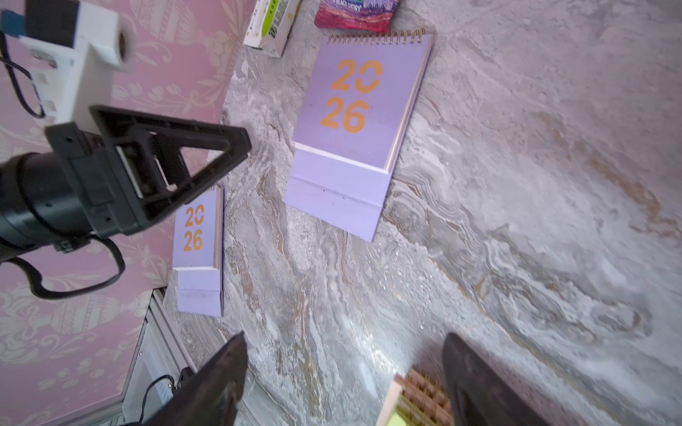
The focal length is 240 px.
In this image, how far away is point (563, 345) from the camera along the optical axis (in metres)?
0.182

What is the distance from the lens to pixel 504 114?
0.215 m

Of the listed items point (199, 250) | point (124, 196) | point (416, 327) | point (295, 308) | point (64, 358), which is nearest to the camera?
point (124, 196)

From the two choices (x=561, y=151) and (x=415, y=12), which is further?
(x=415, y=12)

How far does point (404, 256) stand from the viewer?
0.253 m

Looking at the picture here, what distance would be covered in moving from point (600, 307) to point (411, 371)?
14.5cm

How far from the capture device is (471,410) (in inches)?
2.90

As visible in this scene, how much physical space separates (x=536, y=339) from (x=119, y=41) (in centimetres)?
36.7

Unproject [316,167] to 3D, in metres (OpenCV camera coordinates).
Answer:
(-0.032, -0.057, 0.323)

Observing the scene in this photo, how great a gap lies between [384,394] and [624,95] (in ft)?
1.012

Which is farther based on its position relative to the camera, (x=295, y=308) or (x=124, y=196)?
(x=295, y=308)

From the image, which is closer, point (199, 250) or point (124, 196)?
point (124, 196)

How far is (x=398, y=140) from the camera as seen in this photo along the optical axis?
257mm

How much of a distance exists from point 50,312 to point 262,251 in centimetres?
43.8

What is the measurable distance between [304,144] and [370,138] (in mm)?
100

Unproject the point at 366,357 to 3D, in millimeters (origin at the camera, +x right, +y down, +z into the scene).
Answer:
(28, 145, 266)

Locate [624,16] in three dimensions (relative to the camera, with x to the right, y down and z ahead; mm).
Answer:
(210, -136, 178)

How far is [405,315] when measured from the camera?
248 millimetres

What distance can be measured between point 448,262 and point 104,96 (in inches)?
11.89

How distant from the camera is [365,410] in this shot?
0.861ft

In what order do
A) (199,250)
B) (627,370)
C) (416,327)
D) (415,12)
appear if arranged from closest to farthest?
(627,370)
(416,327)
(415,12)
(199,250)

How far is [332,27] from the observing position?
32.8cm

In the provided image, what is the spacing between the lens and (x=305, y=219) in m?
0.332
